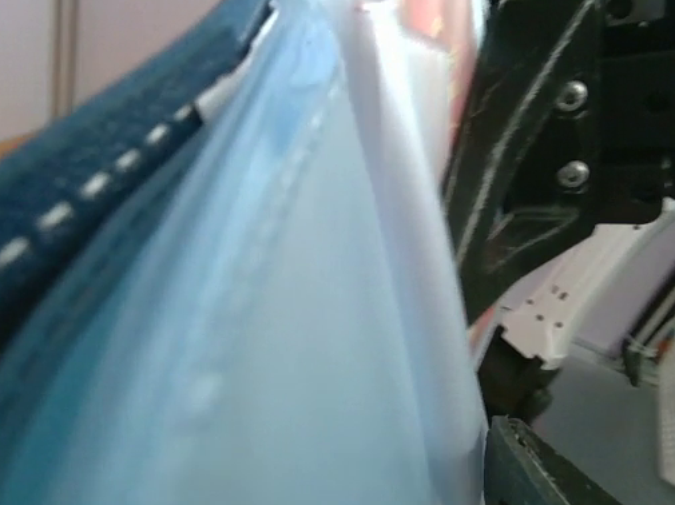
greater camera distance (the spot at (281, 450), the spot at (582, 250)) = spot at (582, 250)
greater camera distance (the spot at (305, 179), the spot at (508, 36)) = spot at (508, 36)
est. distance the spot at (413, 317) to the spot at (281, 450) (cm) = 3.2
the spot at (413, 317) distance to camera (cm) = 9.2
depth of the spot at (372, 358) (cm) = 8.7
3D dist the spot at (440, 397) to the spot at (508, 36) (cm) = 8.0
